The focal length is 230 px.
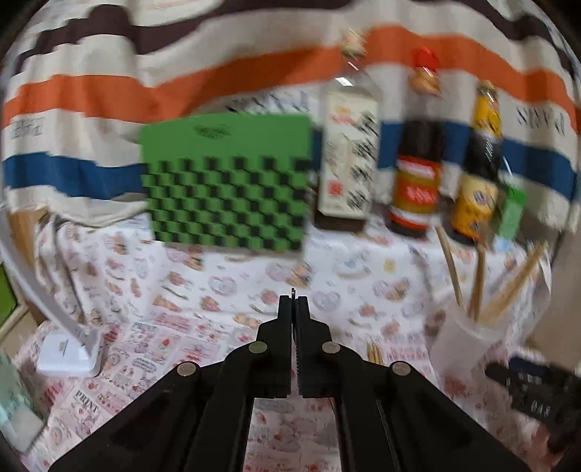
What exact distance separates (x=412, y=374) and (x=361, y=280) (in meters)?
0.211

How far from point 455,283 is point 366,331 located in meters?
0.151

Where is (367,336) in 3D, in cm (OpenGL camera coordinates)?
(11.5, -14.8, -30.1)

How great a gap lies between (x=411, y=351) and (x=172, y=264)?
0.355 metres

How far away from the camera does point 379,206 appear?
31.2 centimetres

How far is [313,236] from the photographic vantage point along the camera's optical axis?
25.8 centimetres

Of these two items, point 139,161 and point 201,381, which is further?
point 139,161

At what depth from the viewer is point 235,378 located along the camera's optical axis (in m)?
0.060

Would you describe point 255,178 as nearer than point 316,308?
Yes

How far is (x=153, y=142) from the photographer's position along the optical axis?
185 mm

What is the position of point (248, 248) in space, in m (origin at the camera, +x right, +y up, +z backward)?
(-0.043, -0.013, -0.231)

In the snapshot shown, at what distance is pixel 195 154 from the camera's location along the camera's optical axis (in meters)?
0.190

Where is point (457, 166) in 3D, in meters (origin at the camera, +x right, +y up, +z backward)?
(0.236, 0.101, -0.249)

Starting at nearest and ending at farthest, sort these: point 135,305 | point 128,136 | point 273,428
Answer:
1. point 273,428
2. point 128,136
3. point 135,305

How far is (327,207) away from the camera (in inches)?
10.39

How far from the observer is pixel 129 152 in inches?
9.77

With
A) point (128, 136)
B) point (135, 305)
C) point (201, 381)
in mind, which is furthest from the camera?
point (135, 305)

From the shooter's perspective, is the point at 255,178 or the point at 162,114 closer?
the point at 255,178

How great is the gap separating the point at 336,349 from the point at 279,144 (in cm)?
16.4

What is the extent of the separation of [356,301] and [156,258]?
26.9cm

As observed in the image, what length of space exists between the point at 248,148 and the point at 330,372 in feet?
0.587

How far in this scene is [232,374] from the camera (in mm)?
62

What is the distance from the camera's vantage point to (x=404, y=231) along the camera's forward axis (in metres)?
0.271
